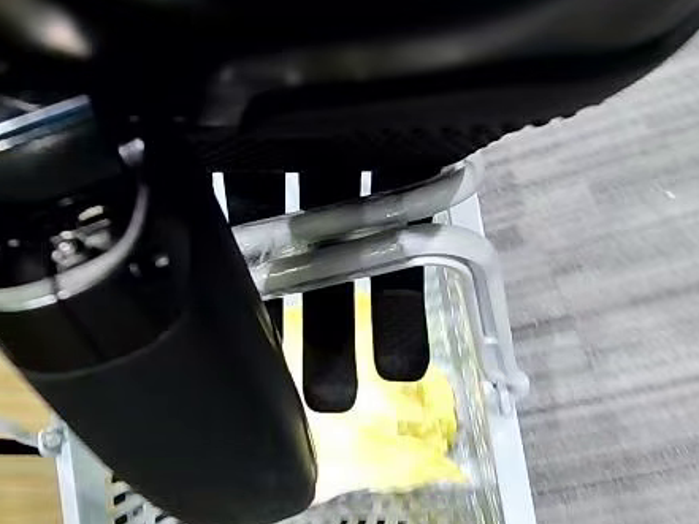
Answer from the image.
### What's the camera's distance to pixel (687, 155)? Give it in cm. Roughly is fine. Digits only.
67

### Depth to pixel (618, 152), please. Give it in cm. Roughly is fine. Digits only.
69

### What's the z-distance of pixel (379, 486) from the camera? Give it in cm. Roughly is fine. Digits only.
39

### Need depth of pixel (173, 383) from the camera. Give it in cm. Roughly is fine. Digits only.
6

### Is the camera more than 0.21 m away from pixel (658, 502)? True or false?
true

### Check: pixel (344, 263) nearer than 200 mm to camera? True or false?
true

